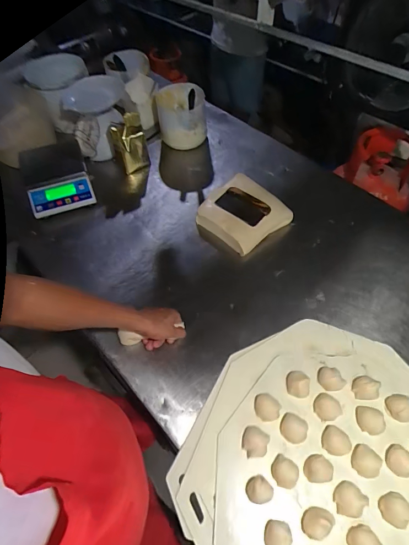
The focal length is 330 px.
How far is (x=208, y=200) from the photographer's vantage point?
0.98 metres

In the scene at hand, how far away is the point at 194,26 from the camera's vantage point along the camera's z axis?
2083 mm

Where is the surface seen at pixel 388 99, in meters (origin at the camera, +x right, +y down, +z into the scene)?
(0.707, -0.667, 1.287)

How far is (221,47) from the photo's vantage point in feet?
6.32

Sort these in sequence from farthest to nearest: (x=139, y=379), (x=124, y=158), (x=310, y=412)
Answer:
(x=124, y=158), (x=139, y=379), (x=310, y=412)

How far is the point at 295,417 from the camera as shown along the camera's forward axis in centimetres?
63.5

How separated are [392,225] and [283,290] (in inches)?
14.62

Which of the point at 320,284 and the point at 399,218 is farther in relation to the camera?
the point at 399,218

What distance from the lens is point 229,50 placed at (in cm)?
185.9

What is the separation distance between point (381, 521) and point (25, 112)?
1.34 meters

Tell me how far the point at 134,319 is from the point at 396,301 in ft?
2.12

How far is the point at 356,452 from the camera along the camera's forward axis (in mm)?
604

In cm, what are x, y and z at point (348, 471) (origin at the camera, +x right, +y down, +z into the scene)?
(25.8, 35.7, 59.9)

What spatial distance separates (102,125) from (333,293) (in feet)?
2.92

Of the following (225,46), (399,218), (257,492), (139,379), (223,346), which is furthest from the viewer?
(225,46)

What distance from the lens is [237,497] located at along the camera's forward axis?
58.8 centimetres

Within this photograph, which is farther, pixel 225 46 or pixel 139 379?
pixel 225 46

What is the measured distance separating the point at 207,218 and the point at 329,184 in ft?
1.32

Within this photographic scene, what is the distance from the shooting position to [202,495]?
1.946ft

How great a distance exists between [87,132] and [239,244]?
68.1 centimetres

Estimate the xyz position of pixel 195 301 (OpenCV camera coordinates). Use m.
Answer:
(-0.022, 0.077, 0.870)

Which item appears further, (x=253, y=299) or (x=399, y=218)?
(x=399, y=218)

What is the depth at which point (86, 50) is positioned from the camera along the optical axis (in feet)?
7.37
